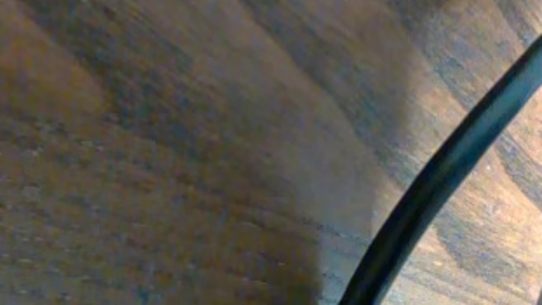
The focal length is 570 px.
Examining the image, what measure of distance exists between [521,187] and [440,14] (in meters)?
0.049

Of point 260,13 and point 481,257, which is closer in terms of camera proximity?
point 260,13

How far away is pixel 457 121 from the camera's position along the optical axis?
0.092 metres

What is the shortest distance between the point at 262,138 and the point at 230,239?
0.62 inches

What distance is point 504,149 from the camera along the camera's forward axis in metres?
0.101

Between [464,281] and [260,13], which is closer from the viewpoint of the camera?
[260,13]

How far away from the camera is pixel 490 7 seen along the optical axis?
3.28 inches

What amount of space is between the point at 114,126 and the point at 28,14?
15mm

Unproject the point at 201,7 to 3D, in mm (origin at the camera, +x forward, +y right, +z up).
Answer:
(63, -8, 16)

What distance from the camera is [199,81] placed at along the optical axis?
0.222 feet

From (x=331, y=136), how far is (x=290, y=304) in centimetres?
3.0

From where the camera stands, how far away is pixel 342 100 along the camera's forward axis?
0.257 ft

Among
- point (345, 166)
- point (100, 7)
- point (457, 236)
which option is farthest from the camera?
point (457, 236)

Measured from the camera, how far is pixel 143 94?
6.5 centimetres

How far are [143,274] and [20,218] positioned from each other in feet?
0.059

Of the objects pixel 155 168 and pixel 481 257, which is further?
pixel 481 257

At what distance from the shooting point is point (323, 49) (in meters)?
0.073

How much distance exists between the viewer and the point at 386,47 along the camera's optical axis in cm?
7.8

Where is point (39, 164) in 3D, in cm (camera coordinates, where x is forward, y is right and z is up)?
(6.4, -2.5, -0.1)

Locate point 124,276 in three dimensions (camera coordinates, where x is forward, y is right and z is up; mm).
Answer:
(76, -19, -16)

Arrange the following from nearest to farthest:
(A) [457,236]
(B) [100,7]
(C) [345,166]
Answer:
(B) [100,7]
(C) [345,166]
(A) [457,236]

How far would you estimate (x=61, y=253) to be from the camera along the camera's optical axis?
0.070 m
